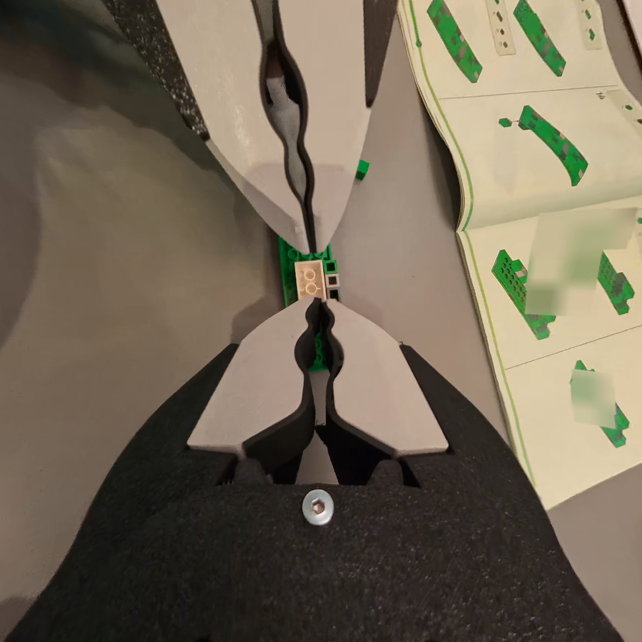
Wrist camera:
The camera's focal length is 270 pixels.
(1) ok so the surface at (181, 258) and the surface at (549, 482), which one is further away from the camera in this shot
A: the surface at (181, 258) B: the surface at (549, 482)
Solution: B: the surface at (549, 482)
(2) ok so the surface at (143, 347) and the surface at (316, 330), which one is further away from the camera in this shot
A: the surface at (316, 330) B: the surface at (143, 347)
Solution: B: the surface at (143, 347)
(3) How far into the scene is the surface at (25, 70), counting from the camera?
A: 3.1 centimeters B: 9.0 centimeters C: 5.3 centimeters D: 15.3 centimeters
Solution: D: 15.3 centimeters
(4) Straight-line distance, the surface at (549, 482) to the surface at (143, 347)?
A: 7.0 centimeters B: 28.1 centimeters C: 17.7 centimeters D: 11.1 centimeters
Solution: B: 28.1 centimeters
